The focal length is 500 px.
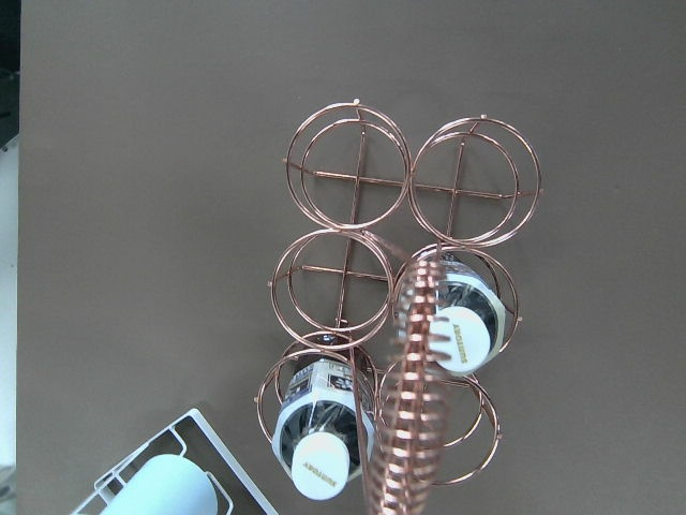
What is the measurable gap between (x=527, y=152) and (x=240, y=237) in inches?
10.28

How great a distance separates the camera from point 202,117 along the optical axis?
17.40 inches

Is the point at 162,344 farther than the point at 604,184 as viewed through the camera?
Yes

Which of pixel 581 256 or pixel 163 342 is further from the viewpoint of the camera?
pixel 163 342

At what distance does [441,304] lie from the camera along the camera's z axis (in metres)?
0.29

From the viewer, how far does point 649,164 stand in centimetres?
41.8

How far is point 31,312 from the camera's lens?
1.543 ft

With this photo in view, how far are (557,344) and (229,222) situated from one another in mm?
310

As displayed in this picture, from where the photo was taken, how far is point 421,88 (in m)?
0.43

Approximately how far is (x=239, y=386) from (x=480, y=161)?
11.68 inches

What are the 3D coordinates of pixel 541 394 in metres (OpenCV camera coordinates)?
(0.176, 0.119, 0.442)

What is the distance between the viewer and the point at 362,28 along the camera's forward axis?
42.5 cm

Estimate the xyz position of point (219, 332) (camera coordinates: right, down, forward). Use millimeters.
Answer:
(-115, 66, 460)

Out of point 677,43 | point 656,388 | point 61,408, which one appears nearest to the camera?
point 677,43

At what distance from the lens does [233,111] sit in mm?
439

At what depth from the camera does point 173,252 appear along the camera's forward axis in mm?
455

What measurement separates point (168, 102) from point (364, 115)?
175 mm

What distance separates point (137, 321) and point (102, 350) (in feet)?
0.15

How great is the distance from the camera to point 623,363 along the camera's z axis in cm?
43.4

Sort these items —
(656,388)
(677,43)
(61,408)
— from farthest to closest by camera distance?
(61,408), (656,388), (677,43)

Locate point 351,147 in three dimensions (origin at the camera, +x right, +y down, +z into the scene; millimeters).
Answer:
(7, -99, 435)

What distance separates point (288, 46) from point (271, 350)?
26.9 centimetres
